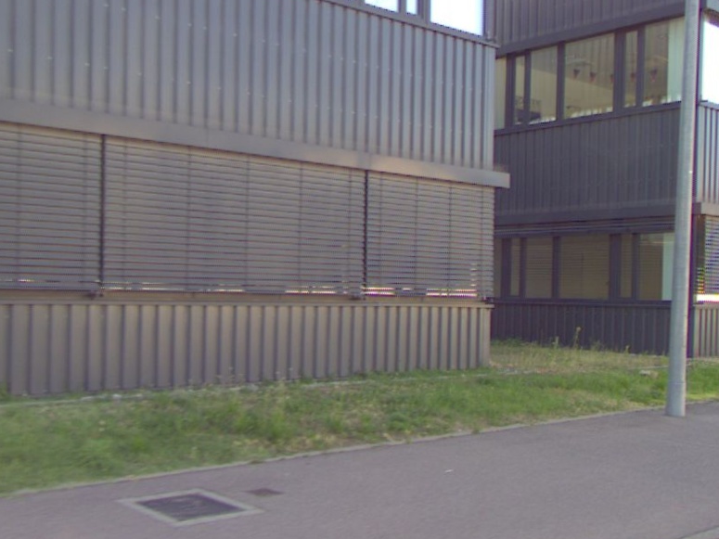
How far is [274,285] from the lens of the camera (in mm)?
10511

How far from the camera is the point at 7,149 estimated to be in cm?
820

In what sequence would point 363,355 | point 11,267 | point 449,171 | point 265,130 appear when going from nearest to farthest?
point 11,267 < point 265,130 < point 363,355 < point 449,171

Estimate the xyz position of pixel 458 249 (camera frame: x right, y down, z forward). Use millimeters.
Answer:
(1289, -261, 12874)

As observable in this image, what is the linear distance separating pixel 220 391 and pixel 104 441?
7.30ft

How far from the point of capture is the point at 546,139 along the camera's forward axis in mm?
20136

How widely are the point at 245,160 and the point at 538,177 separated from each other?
36.6 ft

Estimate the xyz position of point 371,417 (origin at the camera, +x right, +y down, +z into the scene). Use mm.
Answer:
(95, 1379, 9016)

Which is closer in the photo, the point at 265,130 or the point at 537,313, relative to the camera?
the point at 265,130

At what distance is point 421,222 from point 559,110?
28.1ft

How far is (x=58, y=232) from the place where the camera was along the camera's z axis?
8.58 meters

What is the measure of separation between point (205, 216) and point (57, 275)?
188 cm

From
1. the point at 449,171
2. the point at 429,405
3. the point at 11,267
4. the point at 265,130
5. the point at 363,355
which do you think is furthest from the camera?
the point at 449,171

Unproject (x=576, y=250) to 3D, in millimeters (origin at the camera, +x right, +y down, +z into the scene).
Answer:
(5186, -405, 23785)

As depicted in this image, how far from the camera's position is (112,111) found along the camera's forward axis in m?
8.96

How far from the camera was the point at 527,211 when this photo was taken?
66.3 feet

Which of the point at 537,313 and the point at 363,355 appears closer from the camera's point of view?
the point at 363,355

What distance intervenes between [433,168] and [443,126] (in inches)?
28.0

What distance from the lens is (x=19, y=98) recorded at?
8.25 m

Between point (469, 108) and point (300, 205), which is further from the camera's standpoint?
point (469, 108)

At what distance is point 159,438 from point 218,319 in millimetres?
2855

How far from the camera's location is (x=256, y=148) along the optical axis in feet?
33.7

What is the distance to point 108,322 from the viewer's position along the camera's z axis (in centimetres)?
910
